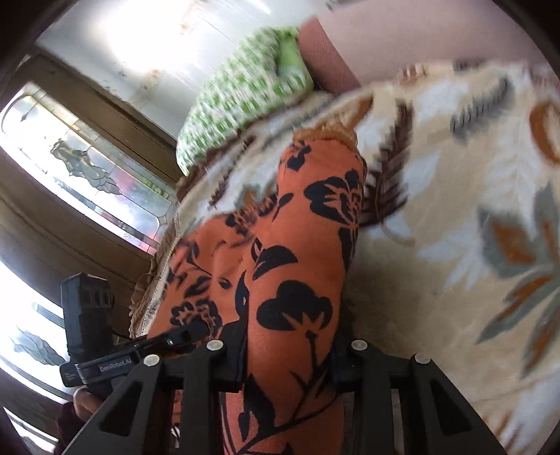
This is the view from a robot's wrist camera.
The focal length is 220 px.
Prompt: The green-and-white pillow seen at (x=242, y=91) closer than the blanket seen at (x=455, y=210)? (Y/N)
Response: N.

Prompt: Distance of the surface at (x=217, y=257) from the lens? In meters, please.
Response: ~0.210 m.

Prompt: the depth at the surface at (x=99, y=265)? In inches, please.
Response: ~26.4 in.

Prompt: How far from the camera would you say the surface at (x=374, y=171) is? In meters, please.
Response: ~0.212 m.

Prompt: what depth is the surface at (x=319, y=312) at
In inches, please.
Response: ~3.2 in.

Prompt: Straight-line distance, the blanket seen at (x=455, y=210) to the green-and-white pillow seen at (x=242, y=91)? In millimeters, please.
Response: ~479 mm.

